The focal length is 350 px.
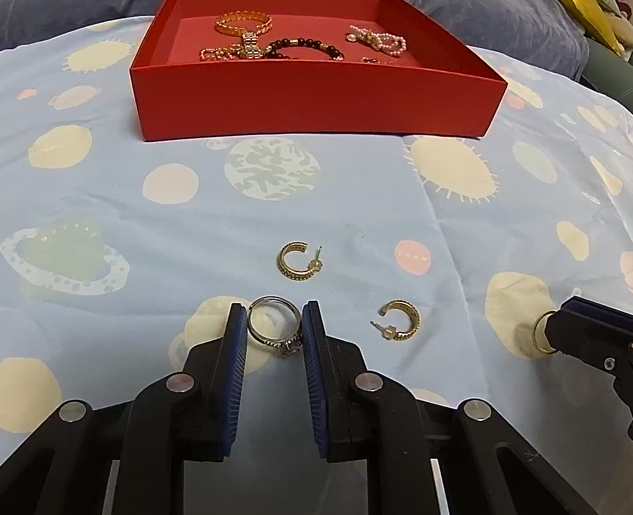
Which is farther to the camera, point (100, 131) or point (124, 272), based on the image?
point (100, 131)

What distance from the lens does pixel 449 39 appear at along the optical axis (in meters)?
0.245

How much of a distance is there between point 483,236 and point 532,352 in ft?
0.231

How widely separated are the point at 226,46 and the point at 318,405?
0.994 ft

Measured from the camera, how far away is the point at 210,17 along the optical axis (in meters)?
0.310

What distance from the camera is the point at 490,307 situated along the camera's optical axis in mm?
158

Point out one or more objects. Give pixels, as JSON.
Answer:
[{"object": "silver ring", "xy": [274, 327]}]

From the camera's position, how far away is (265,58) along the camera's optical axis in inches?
10.37

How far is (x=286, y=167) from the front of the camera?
7.37 inches

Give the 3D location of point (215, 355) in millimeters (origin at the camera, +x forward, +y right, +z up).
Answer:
(94, -28, -28)

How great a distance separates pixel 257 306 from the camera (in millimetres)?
140

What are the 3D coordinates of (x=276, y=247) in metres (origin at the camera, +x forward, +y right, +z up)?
(0.157, -0.018, 0.004)

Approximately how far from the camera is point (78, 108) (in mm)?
193

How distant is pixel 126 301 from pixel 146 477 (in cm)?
9.5

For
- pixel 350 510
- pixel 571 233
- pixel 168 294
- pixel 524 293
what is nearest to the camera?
pixel 350 510

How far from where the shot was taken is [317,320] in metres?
0.112

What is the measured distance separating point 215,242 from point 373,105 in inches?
4.91

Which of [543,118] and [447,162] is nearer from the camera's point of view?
[447,162]
